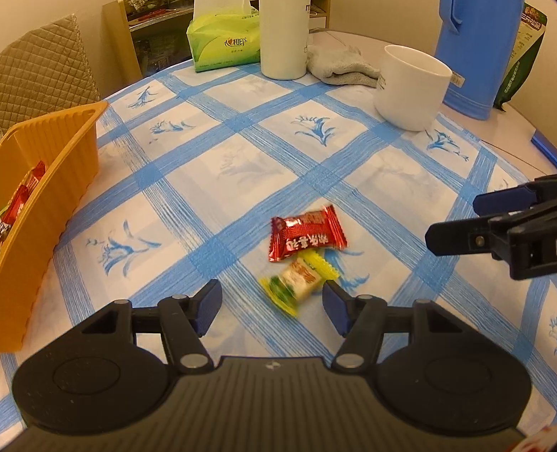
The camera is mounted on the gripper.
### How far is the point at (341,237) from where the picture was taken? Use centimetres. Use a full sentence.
Along the camera's viewing axis, the point at (341,237) is 18.2 cm out.

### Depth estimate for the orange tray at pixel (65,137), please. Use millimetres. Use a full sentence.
The distance from the camera to the orange tray at pixel (65,137) is 218 mm.

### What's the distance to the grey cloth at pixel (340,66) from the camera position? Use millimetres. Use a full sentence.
From the lens, the grey cloth at pixel (340,66) is about 307 mm away.

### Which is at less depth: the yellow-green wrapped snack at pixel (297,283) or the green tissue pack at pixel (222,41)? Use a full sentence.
Between the green tissue pack at pixel (222,41) and the yellow-green wrapped snack at pixel (297,283), the nearer to the camera turns out to be the yellow-green wrapped snack.

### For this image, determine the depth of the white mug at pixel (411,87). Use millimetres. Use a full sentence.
The distance between the lens and the white mug at pixel (411,87) is 222 mm.

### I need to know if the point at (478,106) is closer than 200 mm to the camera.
No.

